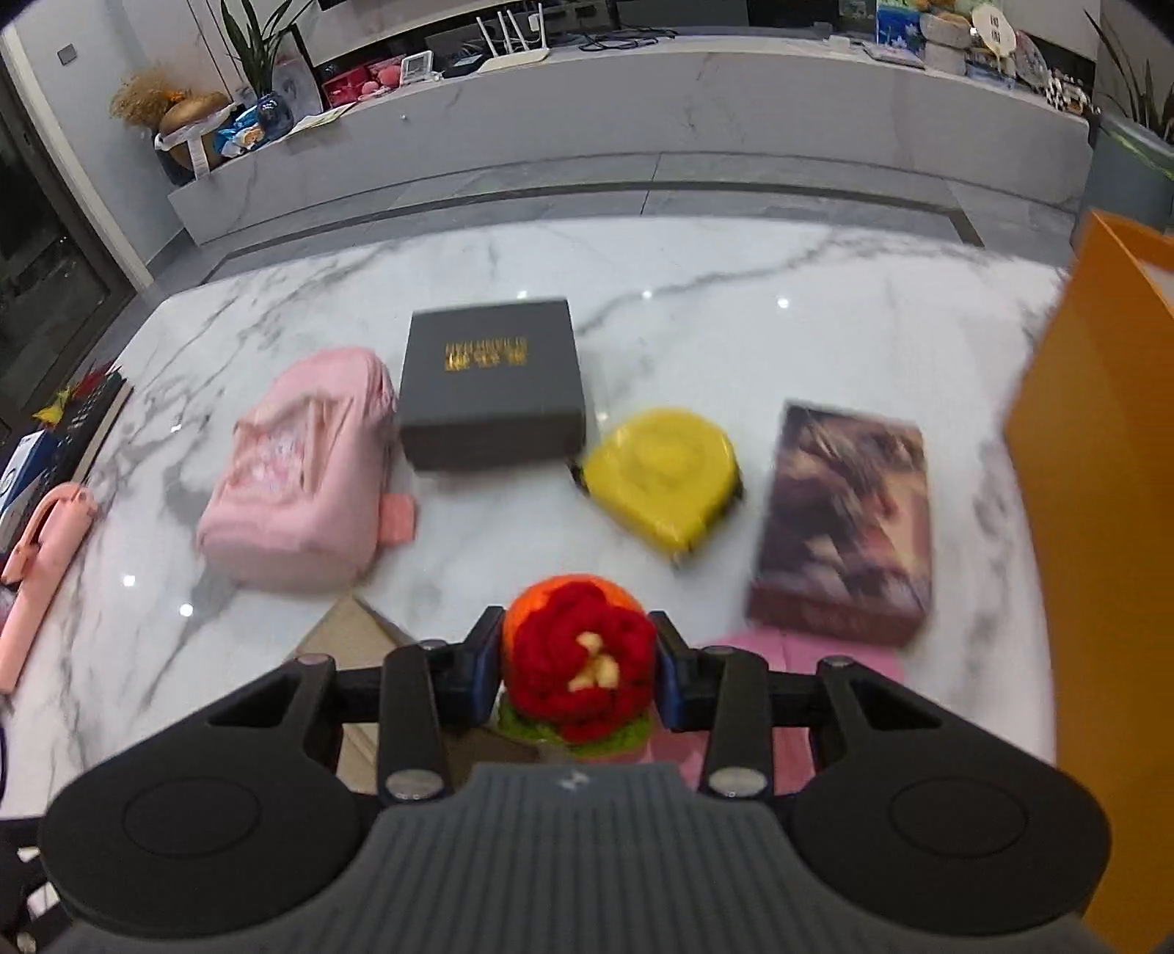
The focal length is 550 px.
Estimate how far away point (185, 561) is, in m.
0.247
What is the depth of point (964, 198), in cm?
98.5
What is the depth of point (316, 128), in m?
1.322
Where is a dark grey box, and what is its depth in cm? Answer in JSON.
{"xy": [491, 382], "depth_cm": 21.1}
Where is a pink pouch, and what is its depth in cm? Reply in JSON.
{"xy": [301, 470], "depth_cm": 20.5}
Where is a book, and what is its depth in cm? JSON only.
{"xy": [843, 514], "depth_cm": 15.5}
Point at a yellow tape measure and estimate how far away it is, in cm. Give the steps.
Position in the image: (660, 478)
Edges: (612, 430), (723, 517)
Size in pixels = √((723 - 612)² + (517 - 430)²) = 141 px
True size ≈ 5.4 cm
Distance = focal length · true size / size in pixels = 550 · 5.4 / 141 = 21.1 cm
